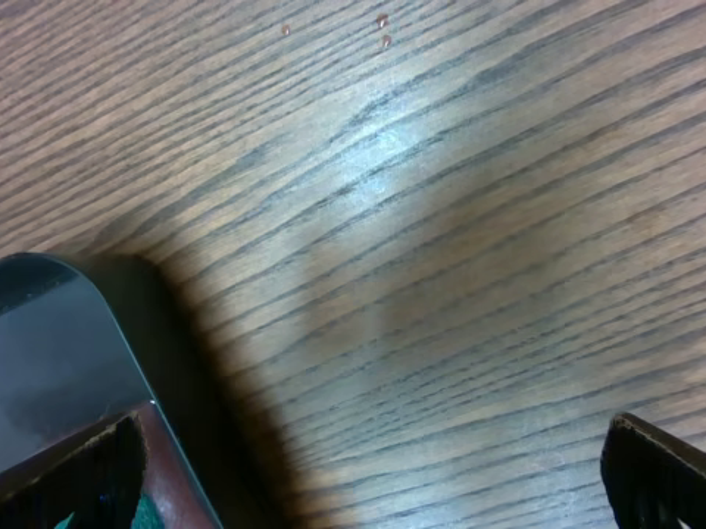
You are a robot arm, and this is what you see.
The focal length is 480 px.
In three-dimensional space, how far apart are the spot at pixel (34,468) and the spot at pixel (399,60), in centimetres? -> 14.2
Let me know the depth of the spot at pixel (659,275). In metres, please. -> 0.154
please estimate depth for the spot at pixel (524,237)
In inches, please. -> 6.3
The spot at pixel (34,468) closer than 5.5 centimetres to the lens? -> nope
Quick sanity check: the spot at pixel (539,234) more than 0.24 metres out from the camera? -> nope
